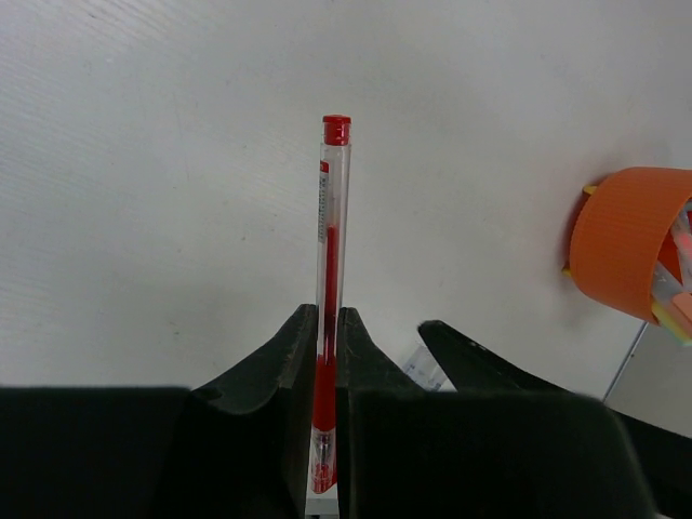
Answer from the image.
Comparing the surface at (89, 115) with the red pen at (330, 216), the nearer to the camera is the red pen at (330, 216).
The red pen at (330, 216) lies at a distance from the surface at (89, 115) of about 159 millimeters.
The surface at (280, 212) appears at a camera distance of 276 millimeters.
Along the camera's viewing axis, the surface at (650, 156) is 467 millimeters out.
